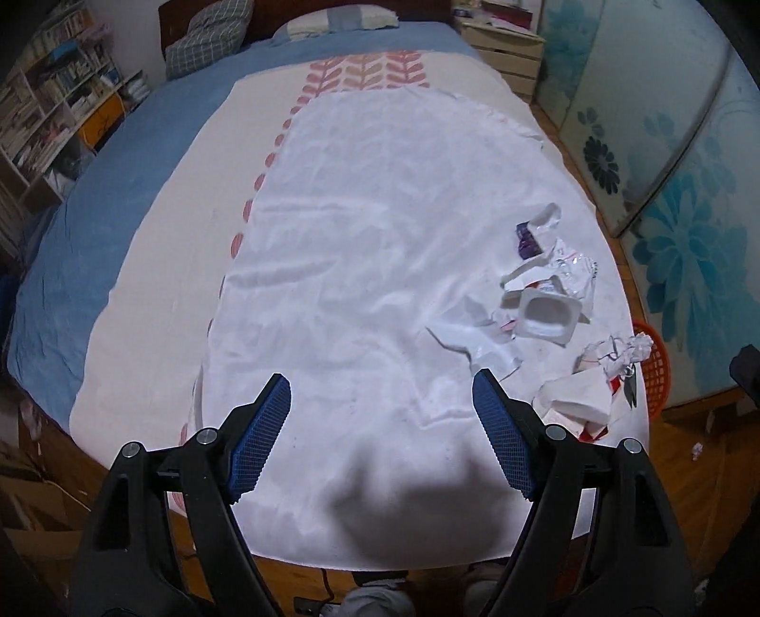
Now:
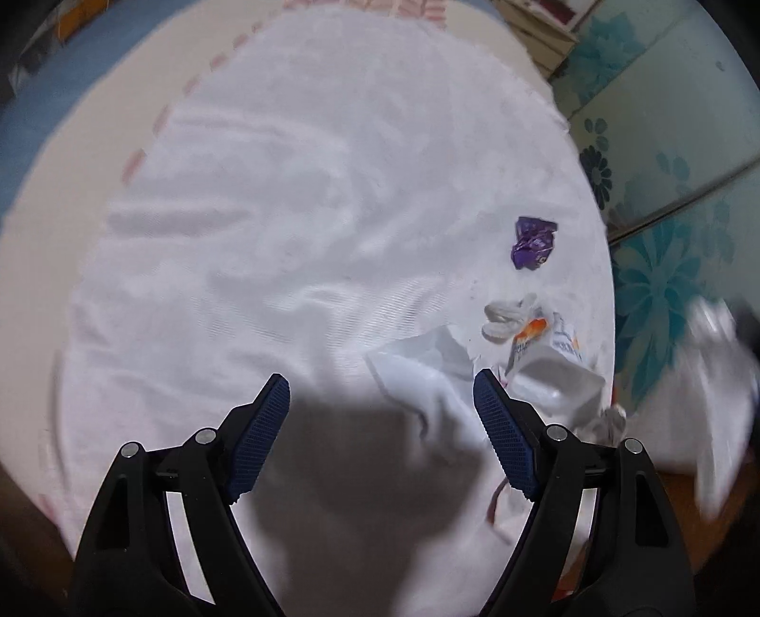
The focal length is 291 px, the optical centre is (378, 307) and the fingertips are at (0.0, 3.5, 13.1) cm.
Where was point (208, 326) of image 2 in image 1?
[323, 331]
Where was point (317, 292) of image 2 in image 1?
[389, 298]
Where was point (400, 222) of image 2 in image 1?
[431, 247]
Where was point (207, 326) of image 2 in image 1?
[323, 331]
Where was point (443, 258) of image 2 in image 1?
[463, 261]
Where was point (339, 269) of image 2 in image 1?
[400, 282]
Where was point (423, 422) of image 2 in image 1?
[469, 356]
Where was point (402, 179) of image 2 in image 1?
[425, 219]
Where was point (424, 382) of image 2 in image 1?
[464, 334]
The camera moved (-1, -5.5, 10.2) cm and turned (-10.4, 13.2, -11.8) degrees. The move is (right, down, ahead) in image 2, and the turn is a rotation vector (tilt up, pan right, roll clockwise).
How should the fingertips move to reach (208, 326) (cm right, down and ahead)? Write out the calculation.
Match in image 1: (323, 331)
Lens distortion: large, but it mostly cancels out here
Corrected for the turn = (323, 331) rotated by (10.4, -13.2, 11.8) degrees = (250, 258)
Shift in y = 258 - 326 = -68 px
Pixels from centre = 258 - 307 = -49 px
Depth = (focal length · move down - pixels from centre · move ahead) / shift = (291 · (-5.5) - (-49) · 10.2) / (-68) = (-1600.5 - (-499.8)) / (-68) = -1100.7 / (-68) = 16.2 cm
Right of the camera ≈ -10.7 cm
Down from the camera ≈ 1.2 cm
Offset = (right, down, depth) - fingertips = (-10.7, 1.2, 16.2) - (0.0, 3.5, 13.1) = (-10.7, -2.3, 3.1) cm
Would closing now pinch that exact spot? no
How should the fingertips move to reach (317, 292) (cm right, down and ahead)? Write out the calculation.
Match in image 1: (389, 298)
Lens distortion: small
Corrected for the turn = (389, 298) rotated by (10.4, -13.2, 11.8) degrees = (328, 239)
Shift in y = 239 - 292 = -53 px
Pixels from centre = 239 - 307 = -68 px
Depth = (focal length · move down - pixels from centre · move ahead) / shift = (291 · (-5.5) - (-68) · 10.2) / (-53) = (-1600.5 - (-693.6)) / (-53) = -906.9 / (-53) = 17.1 cm
Right of the camera = (x - centre x) · depth / focal length = (317 - 378) · 17.1 / 291 = -3.6 cm
Down from the camera = (y - centre y) · depth / focal length = (292 - 307) · 17.1 / 291 = -0.9 cm
Offset = (right, down, depth) - fingertips = (-3.6, -0.9, 17.1) - (0.0, 3.5, 13.1) = (-3.6, -4.4, 4.0) cm
Would closing now pinch that exact spot? no
